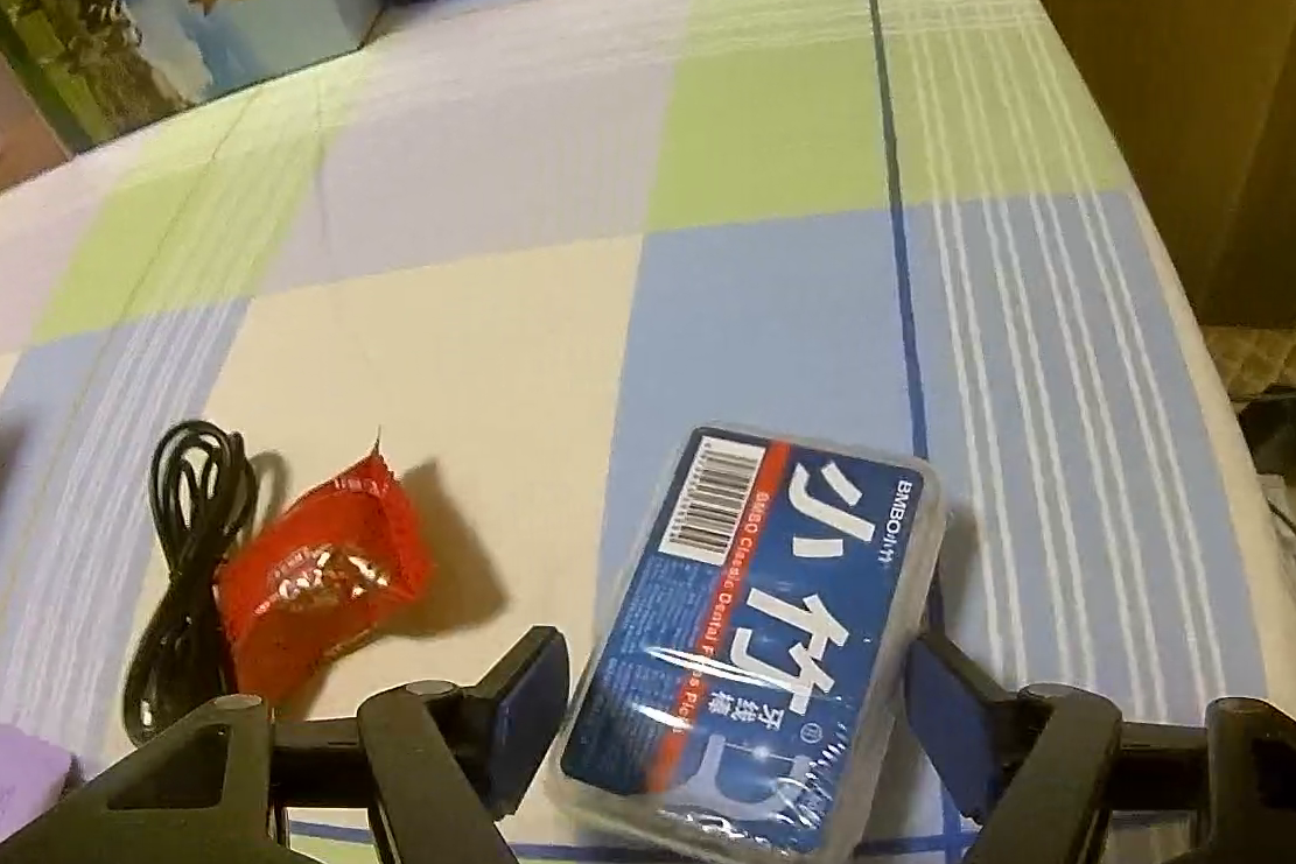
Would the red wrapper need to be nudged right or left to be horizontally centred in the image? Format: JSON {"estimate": "right"}
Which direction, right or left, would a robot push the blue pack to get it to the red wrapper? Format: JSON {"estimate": "left"}
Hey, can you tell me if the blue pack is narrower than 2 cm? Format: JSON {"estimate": false}
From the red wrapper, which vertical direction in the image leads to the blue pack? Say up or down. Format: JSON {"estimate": "down"}
